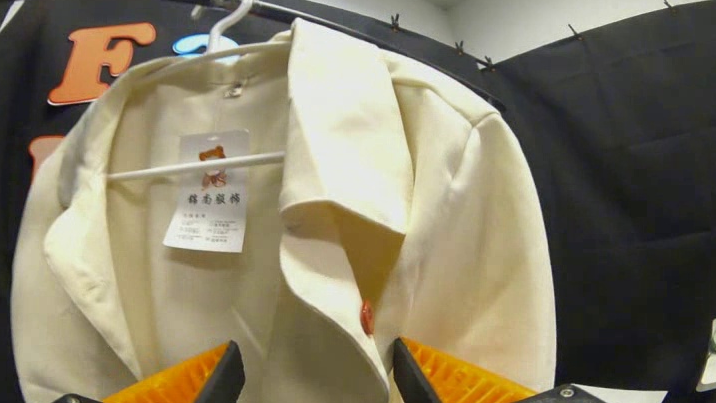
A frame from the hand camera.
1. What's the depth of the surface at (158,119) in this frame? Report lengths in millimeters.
Looks like 211 mm.
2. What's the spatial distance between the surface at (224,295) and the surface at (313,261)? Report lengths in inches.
I get 4.7 in.
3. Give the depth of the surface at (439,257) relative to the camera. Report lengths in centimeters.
14.9 cm.
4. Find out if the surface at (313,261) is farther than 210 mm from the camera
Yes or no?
no
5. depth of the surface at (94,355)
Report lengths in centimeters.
Depth: 16.1 cm.
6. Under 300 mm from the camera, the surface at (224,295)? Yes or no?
yes
